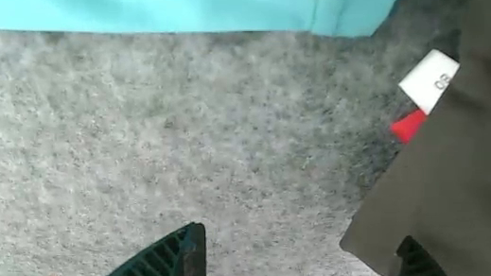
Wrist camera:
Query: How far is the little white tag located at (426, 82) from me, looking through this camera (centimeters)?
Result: approx. 12.5 cm
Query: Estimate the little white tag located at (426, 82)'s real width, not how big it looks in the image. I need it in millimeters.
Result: approx. 10 mm
